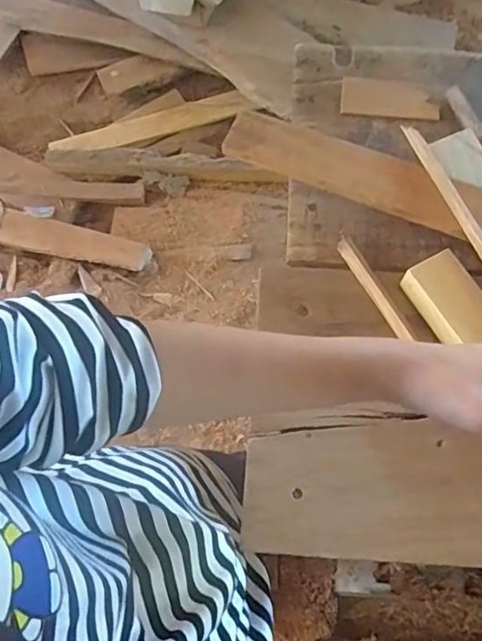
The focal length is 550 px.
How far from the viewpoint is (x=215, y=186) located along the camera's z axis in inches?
61.87

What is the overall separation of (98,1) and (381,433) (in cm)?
178.1

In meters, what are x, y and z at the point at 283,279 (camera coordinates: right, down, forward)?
(0.040, -0.039, 0.522)

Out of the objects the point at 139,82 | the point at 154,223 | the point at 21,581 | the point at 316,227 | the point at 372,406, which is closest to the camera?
the point at 21,581

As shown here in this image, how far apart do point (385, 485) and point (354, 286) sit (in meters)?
0.180

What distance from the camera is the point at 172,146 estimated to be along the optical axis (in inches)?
64.78

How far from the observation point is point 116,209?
1518 mm

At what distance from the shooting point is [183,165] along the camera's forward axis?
155.2cm

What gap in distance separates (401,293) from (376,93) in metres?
0.238

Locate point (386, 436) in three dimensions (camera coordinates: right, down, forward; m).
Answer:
(0.126, 0.101, 0.473)

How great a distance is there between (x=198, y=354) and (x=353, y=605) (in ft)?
1.192

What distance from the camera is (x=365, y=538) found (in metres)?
0.436

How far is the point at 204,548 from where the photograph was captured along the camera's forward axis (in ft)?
1.276

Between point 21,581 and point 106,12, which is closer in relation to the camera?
point 21,581

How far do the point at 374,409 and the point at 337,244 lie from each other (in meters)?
0.165

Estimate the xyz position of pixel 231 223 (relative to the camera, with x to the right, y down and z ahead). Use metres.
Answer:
(-0.025, -0.268, 1.541)

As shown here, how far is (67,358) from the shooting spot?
304 mm

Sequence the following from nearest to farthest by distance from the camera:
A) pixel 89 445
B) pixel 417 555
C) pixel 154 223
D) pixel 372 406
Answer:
pixel 89 445, pixel 417 555, pixel 372 406, pixel 154 223

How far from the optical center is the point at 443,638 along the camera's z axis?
51.5cm

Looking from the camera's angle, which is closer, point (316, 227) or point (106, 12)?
point (316, 227)

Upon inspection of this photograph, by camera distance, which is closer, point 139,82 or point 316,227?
point 316,227

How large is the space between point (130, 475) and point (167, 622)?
0.382 ft

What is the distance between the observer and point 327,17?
176.3 cm
